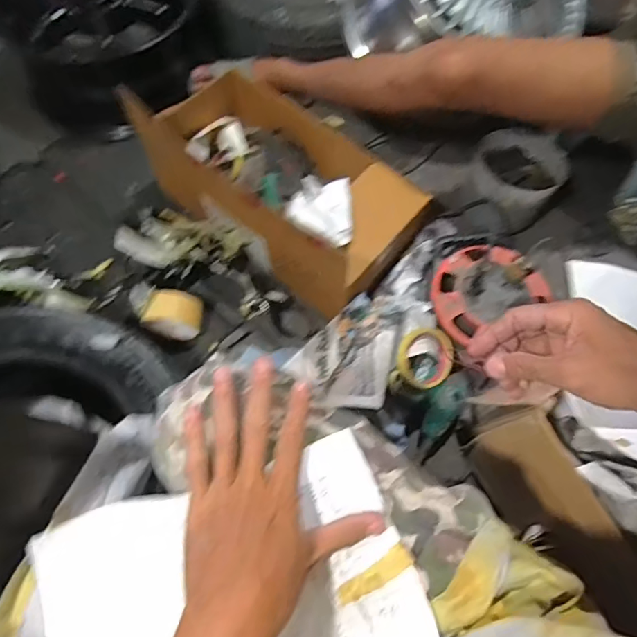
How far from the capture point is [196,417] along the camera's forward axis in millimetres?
358

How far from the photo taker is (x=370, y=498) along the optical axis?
1.203 ft

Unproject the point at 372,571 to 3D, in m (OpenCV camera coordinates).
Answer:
(0.041, 0.189, 0.359)

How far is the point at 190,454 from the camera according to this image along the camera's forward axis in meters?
0.348

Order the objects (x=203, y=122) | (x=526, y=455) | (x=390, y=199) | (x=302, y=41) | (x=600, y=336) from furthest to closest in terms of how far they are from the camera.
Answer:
(x=302, y=41)
(x=203, y=122)
(x=390, y=199)
(x=526, y=455)
(x=600, y=336)

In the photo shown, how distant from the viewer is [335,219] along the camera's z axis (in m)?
0.748

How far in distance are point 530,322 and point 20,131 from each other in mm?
1076

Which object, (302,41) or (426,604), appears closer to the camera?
(426,604)

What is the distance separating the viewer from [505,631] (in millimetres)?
313

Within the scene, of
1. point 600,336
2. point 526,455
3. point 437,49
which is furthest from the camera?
point 437,49

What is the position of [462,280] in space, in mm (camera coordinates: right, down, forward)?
(241, -64, 803)

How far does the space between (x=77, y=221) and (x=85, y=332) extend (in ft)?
1.314

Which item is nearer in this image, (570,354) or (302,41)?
(570,354)

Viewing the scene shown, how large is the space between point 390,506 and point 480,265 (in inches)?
20.85

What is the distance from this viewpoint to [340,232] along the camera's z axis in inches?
28.99

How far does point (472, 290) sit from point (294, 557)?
1.936 feet

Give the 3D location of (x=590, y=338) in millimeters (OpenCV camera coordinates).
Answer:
(200, 14, 352)

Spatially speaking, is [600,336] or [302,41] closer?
[600,336]

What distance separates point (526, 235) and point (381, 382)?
55.2cm

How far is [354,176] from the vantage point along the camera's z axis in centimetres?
84.5

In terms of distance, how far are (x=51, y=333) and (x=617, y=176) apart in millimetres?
1054

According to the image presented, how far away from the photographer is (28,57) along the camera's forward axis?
943 mm

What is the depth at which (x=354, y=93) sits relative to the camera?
2.738ft
